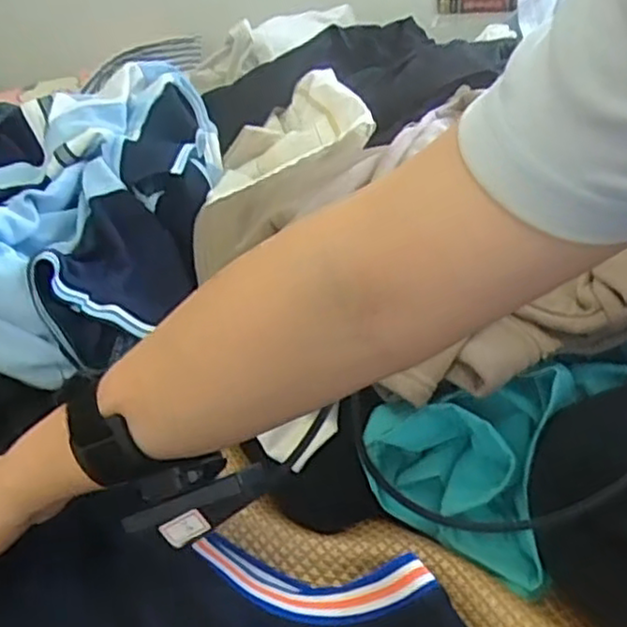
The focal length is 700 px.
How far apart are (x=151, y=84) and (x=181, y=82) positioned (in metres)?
0.03

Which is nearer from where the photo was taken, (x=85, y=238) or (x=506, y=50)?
(x=85, y=238)

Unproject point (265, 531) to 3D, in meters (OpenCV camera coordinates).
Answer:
(-0.029, 0.132, 0.417)

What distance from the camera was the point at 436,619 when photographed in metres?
0.34

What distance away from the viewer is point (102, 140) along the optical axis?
60.0 centimetres

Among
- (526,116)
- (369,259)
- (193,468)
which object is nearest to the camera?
(526,116)

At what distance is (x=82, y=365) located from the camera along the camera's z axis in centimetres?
51.0

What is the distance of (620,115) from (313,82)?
475 mm

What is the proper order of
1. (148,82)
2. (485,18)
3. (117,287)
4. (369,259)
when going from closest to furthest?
(369,259) → (117,287) → (148,82) → (485,18)

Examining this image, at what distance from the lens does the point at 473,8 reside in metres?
1.10

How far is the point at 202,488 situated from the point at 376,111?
408 millimetres

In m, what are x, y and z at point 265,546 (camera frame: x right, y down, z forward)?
(-0.029, 0.140, 0.416)

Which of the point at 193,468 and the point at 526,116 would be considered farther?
the point at 193,468

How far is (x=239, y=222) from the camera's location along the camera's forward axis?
0.57m

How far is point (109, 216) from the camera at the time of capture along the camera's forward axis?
22.53 inches

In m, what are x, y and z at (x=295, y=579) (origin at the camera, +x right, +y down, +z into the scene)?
(-0.010, 0.156, 0.406)

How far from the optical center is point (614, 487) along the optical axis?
1.078 ft

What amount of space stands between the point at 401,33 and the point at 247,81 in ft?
0.63

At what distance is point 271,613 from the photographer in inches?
14.71

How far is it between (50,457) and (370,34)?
561mm

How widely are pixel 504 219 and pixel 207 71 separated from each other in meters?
0.65

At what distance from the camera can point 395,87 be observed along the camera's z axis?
64.8cm

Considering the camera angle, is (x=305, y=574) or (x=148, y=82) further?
(x=148, y=82)
